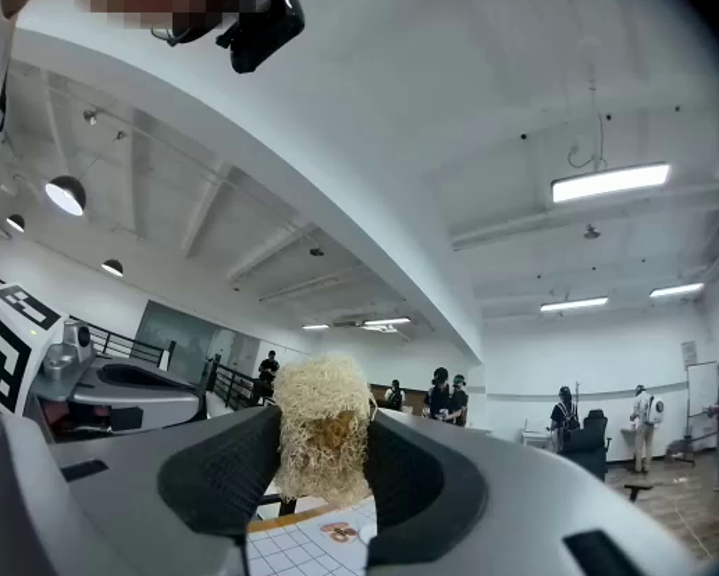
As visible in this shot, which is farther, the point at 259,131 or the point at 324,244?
the point at 324,244

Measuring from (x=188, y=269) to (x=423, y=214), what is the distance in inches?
245.07

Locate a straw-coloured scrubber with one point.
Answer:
(323, 426)

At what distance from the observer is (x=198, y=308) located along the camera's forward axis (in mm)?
5000

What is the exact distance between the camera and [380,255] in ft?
4.619

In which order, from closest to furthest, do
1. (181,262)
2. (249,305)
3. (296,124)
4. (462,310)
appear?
(296,124) → (462,310) → (181,262) → (249,305)

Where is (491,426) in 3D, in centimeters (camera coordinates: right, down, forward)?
(298.6, 288.2, 373.6)

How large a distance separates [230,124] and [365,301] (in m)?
4.769

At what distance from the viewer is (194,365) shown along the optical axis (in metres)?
5.117

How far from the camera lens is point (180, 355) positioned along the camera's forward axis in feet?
15.873

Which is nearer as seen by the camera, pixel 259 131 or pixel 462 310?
pixel 259 131

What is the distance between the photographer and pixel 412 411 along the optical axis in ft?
16.048

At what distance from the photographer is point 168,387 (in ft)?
0.395

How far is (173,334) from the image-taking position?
187.31 inches

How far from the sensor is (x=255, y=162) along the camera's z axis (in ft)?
2.811

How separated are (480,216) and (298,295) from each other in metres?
4.356

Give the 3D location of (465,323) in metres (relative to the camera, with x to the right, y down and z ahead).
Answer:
(1.607, 0.507, 3.057)

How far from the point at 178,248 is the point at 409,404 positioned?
24.919ft
